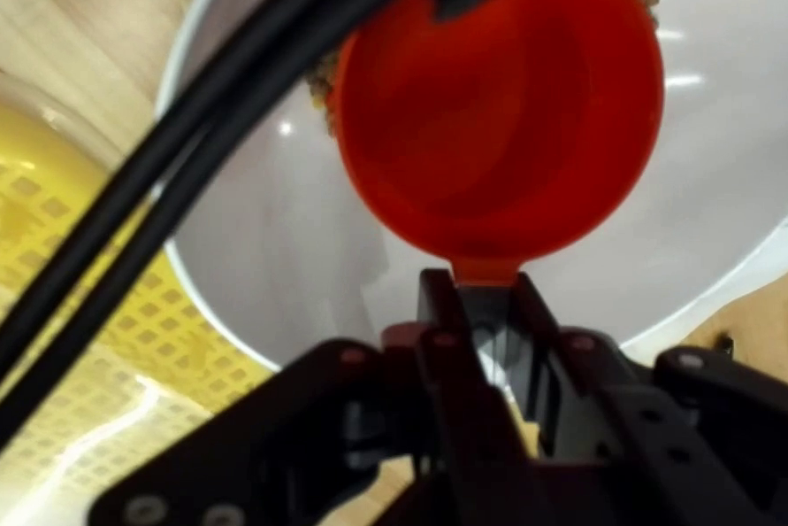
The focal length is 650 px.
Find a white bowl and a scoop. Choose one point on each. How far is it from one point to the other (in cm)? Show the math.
White bowl: at (753, 133), depth: about 18.8 cm
Scoop: at (496, 107), depth: about 18.5 cm
Gap across the image: about 7.5 cm
Depth gap = 18.8 - 18.5 = 0.3 cm
Distance = sqrt(gap across the image^2 + depth gap^2) = sqrt(7.5^2 + 0.3^2) = 7.5 cm
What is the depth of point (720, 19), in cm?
18.2
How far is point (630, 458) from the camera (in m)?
0.090
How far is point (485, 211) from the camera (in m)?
0.188
